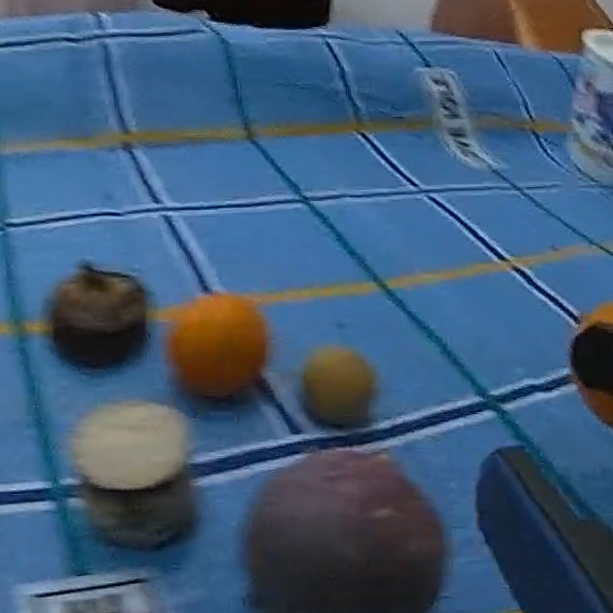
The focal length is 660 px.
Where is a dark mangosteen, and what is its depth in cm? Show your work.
Pixel: (97, 308)
Endpoints: (84, 370), (110, 271)
Apparent size = √((110 - 84)² + (370 - 271)²) = 102 px
Actual size ≈ 3.7 cm
Depth = focal length · actual size / apparent size = 660 · 3.7 / 102 = 23.9 cm
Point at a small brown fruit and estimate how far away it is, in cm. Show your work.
Pixel: (338, 385)
Endpoints: (338, 346), (338, 429)
Apparent size = 429 - 346 = 83 px
Actual size ≈ 2.8 cm
Depth = focal length · actual size / apparent size = 660 · 2.8 / 83 = 22.3 cm
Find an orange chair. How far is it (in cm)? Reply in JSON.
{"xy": [521, 11], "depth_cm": 127.3}
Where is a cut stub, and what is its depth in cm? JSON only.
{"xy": [132, 471], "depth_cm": 16.0}
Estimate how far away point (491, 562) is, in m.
0.170
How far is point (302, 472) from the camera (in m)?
0.142
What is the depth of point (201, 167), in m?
0.369
